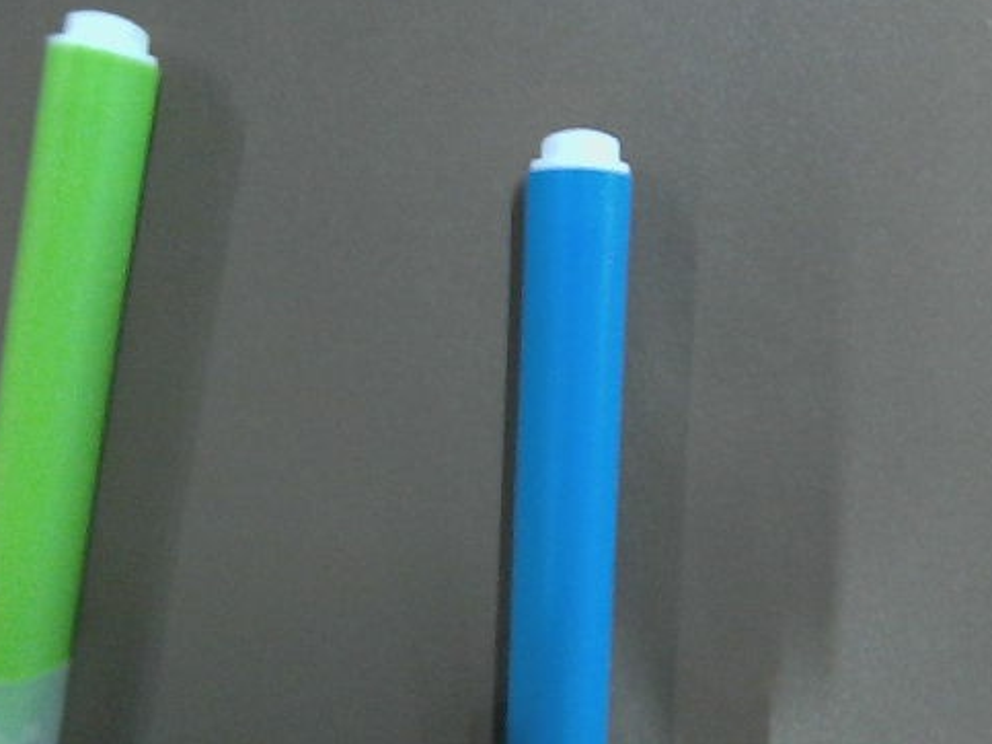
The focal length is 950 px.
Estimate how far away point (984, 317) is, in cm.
15.2
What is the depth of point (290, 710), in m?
0.150
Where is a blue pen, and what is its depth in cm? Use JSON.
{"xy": [578, 188], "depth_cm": 13.6}
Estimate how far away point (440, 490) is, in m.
0.150
